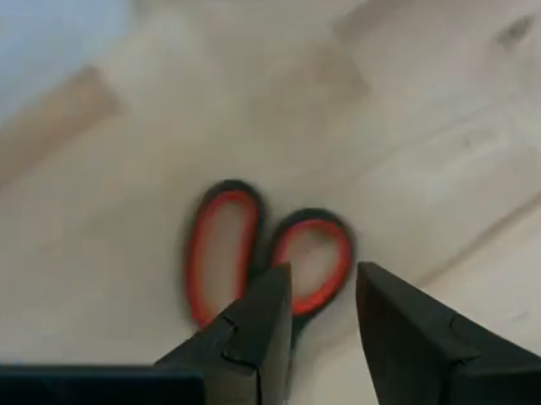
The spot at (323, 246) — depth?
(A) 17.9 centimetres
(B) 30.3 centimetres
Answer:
(A)
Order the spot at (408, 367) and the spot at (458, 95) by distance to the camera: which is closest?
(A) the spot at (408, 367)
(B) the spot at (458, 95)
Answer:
(A)
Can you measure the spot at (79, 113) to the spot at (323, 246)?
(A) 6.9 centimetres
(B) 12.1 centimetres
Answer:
(B)
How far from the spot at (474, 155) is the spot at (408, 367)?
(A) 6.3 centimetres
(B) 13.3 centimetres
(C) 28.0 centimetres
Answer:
(B)
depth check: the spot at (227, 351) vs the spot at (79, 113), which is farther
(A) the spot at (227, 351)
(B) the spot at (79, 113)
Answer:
(B)
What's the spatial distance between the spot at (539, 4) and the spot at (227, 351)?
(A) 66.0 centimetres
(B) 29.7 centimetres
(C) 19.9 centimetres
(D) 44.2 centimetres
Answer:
(C)
